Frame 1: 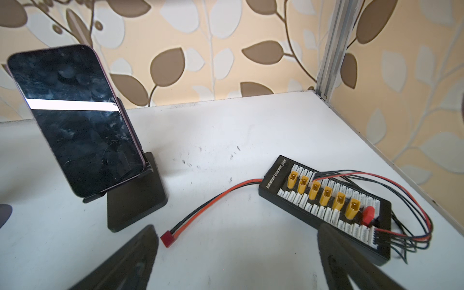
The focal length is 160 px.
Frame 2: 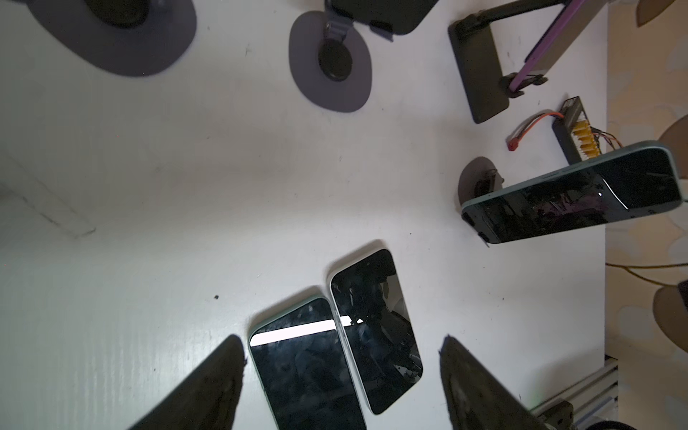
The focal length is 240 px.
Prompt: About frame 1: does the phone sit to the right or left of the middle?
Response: left

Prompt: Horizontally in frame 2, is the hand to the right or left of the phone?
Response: left

